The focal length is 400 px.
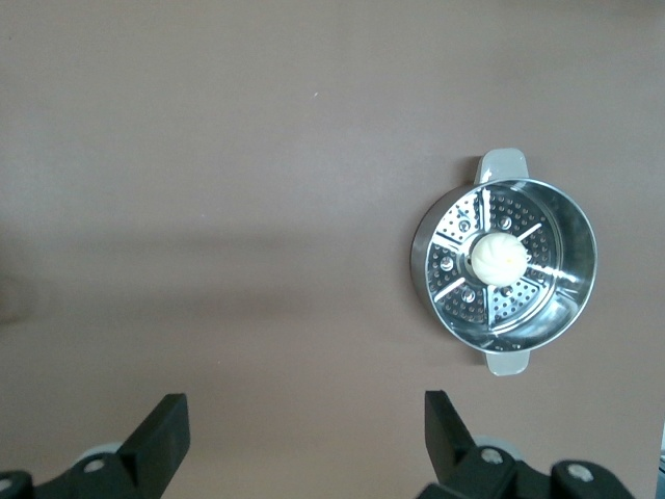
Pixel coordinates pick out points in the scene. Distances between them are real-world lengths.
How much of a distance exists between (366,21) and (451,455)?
0.577m

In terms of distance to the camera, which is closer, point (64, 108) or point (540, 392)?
point (64, 108)

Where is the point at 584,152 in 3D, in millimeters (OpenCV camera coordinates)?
(369, -146, 590)

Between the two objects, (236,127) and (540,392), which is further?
(540,392)

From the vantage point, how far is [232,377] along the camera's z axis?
1.973 feet

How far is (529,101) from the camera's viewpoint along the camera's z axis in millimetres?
577

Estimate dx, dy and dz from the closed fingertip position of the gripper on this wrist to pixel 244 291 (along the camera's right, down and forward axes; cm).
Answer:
(-12.1, -0.1, 42.3)

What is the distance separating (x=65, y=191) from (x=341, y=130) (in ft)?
1.295

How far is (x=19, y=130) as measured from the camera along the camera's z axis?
1.784ft

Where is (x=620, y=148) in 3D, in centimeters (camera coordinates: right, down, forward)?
(42.5, -15.3, 59.3)

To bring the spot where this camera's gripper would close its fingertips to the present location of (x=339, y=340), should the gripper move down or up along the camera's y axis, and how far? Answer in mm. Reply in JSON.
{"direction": "down", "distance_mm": 74}

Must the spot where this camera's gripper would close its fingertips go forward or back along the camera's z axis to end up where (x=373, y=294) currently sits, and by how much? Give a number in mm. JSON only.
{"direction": "forward", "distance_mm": 434}

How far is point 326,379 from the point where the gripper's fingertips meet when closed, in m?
0.466

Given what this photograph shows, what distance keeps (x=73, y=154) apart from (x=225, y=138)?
0.694 feet

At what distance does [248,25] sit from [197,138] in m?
0.169

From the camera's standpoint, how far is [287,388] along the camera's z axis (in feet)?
1.995

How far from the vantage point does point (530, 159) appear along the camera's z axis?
0.587 m

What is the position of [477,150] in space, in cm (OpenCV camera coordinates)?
(20.6, -14.6, 58.1)

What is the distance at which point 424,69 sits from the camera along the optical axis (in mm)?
564

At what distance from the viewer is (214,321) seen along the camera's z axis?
1.934ft

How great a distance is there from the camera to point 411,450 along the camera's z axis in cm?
63.3

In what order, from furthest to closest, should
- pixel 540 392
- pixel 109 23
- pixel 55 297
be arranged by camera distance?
1. pixel 540 392
2. pixel 55 297
3. pixel 109 23

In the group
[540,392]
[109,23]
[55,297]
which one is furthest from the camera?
[540,392]

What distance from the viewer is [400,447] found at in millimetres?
631

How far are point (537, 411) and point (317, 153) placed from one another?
53.0cm

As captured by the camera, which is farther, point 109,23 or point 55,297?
point 55,297

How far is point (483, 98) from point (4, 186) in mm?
683
